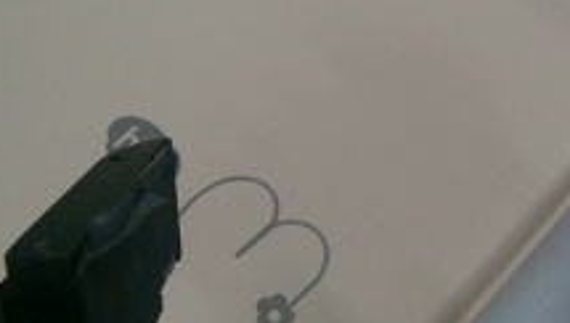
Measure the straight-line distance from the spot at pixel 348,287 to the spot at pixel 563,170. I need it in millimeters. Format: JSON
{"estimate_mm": 84}
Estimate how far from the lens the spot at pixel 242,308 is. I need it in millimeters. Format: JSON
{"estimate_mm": 171}
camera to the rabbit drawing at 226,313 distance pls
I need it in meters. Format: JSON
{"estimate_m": 0.171}
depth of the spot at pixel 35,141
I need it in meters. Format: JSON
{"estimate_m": 0.205}
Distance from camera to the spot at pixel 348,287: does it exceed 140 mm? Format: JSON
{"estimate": true}
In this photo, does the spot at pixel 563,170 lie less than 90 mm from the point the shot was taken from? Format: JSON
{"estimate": false}
